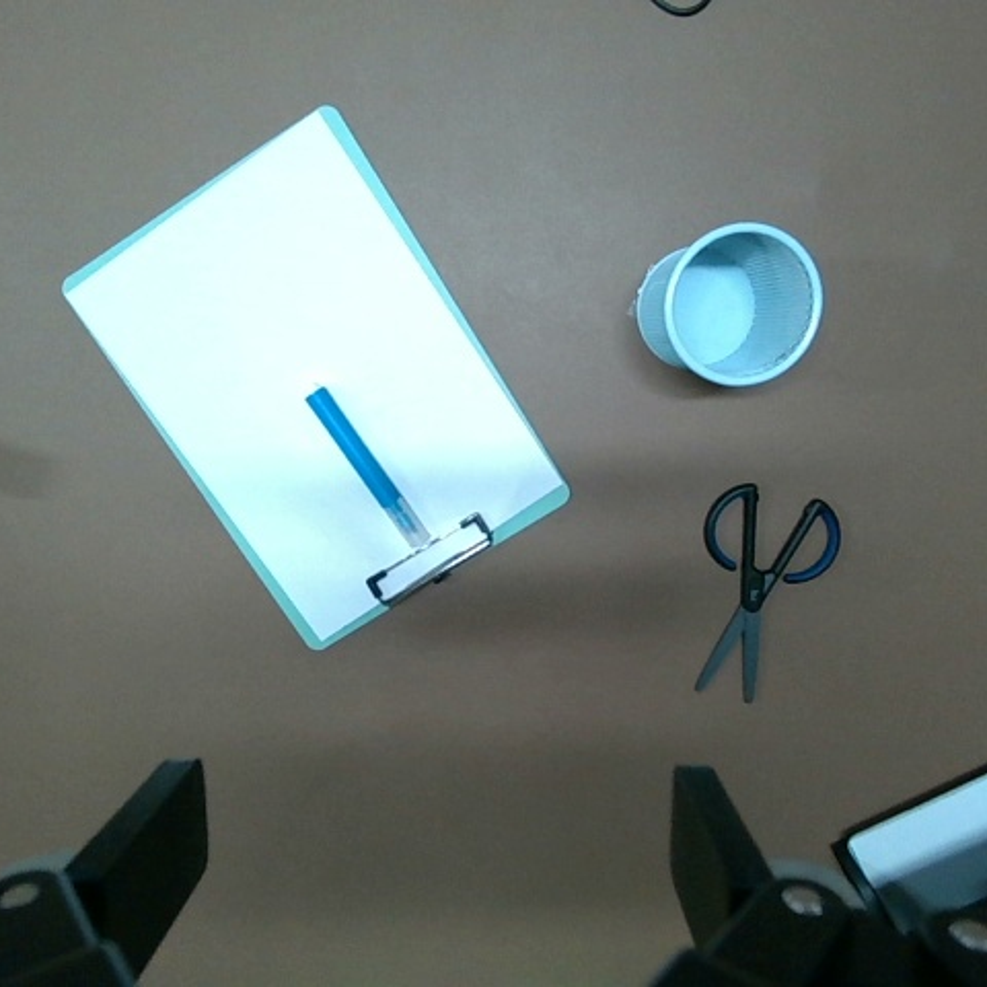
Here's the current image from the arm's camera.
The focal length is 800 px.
- Relative to my fingertips, how far to the side is the blue marker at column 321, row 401, in centimeters?
- The left-right offset of the blue marker with respect to the end effector is 10.5 cm left.
- I need the approach-axis distance from the fingertips to the blue marker. Answer in centimeters.
- Depth-wise, along the approach, the blue marker lies in front of the fingers by 38.8 cm.
